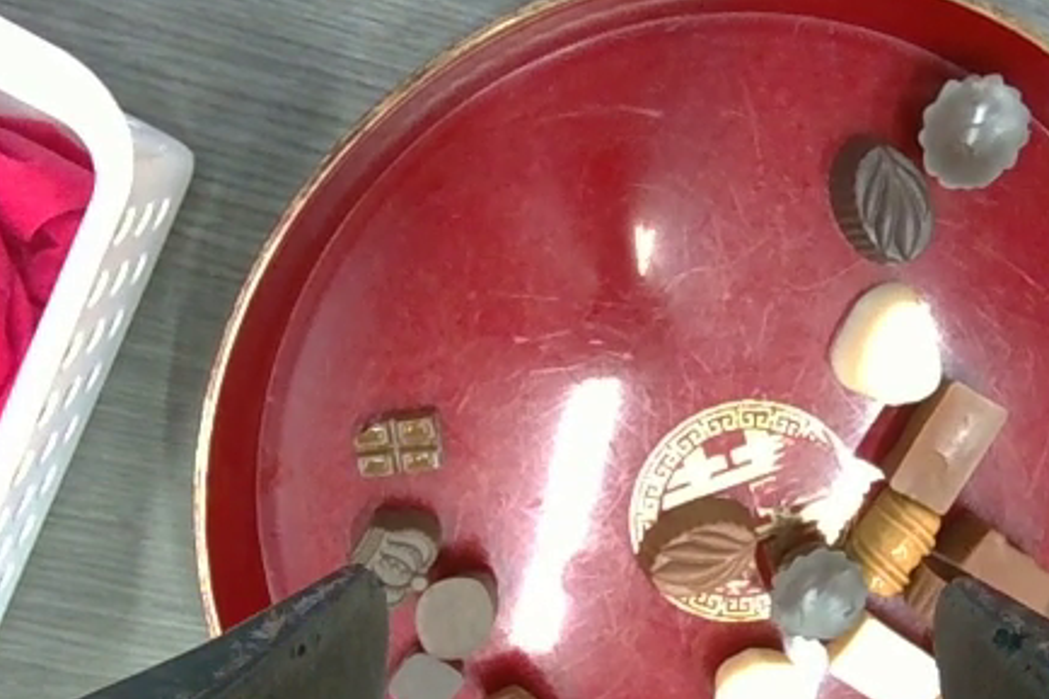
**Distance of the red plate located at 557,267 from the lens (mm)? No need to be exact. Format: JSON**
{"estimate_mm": 287}

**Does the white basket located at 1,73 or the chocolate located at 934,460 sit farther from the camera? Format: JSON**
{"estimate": "chocolate"}

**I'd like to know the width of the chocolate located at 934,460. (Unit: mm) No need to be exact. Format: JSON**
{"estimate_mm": 25}

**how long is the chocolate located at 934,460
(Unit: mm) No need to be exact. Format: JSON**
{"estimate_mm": 36}

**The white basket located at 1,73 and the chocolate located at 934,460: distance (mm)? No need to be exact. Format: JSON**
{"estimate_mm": 238}

